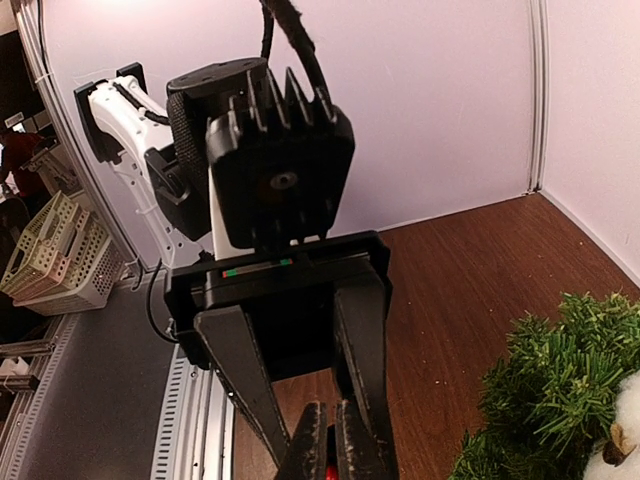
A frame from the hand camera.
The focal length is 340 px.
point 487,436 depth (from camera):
19 cm
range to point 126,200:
67 cm
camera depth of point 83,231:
66 cm
